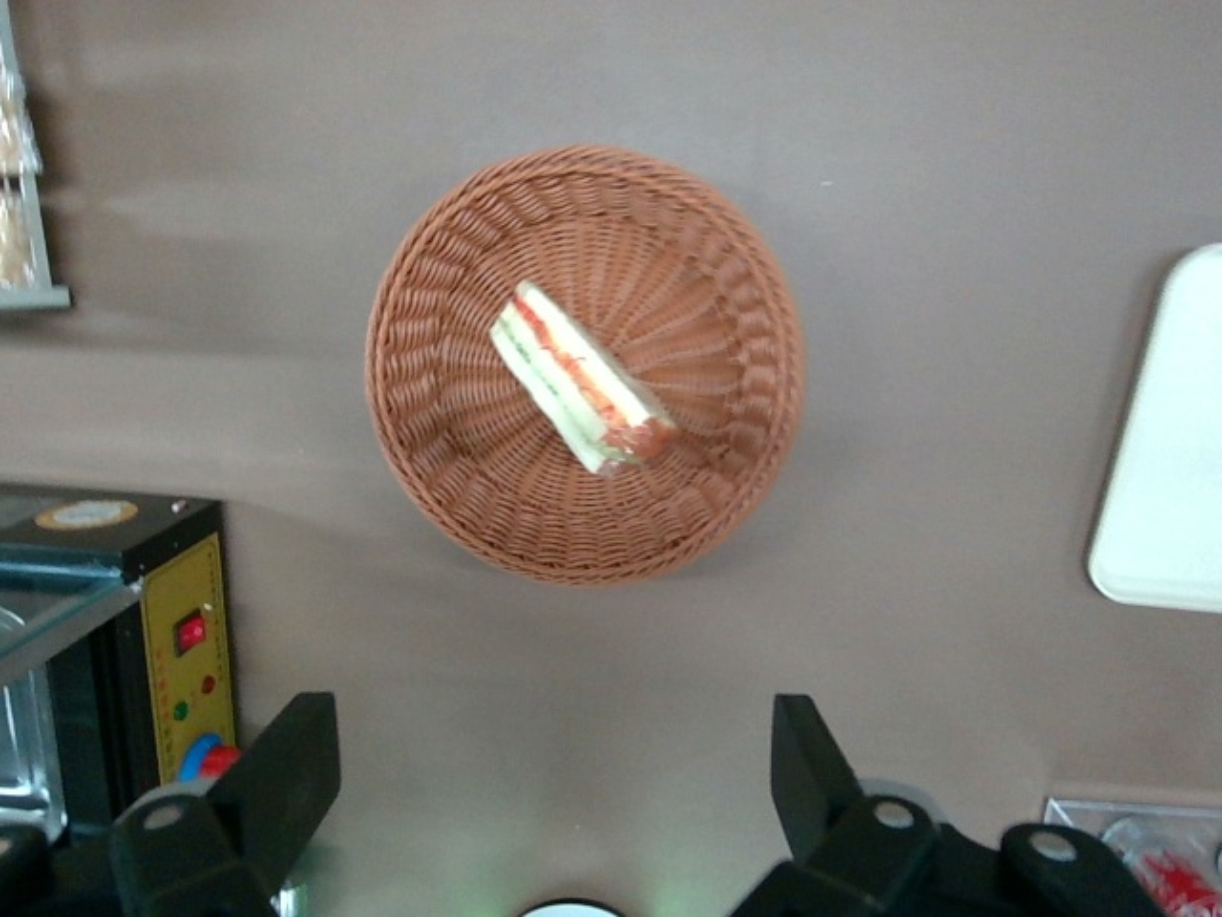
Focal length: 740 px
Is the round reddish-brown basket small enough across to fit a 590 mm opening?
A: No B: Yes
B
What's the sandwich's width?
A: 117 mm B: 35 mm C: 53 mm D: 79 mm
C
Measure the straight-line distance from the cream tray near (1169, 440) to the sandwich near (573, 379).
A: 440 mm B: 139 mm C: 248 mm D: 78 mm
A
Could you estimate how far the black appliance is from the camera?
A: 476 mm B: 743 mm
A
